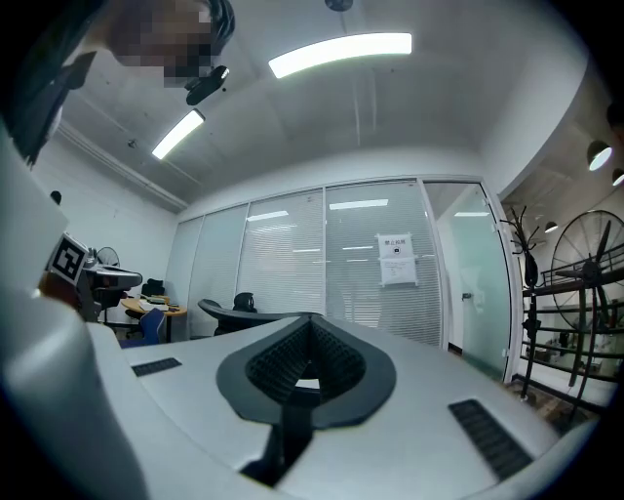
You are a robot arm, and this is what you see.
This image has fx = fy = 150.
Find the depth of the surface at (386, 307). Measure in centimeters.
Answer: about 117 cm
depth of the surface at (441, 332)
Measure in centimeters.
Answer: about 95 cm
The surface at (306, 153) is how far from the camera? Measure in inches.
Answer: about 74 in
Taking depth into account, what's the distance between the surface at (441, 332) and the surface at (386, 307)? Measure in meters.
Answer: about 0.57 m
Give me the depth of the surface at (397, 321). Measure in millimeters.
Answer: about 1107 mm
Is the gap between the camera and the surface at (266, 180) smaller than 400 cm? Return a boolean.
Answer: true
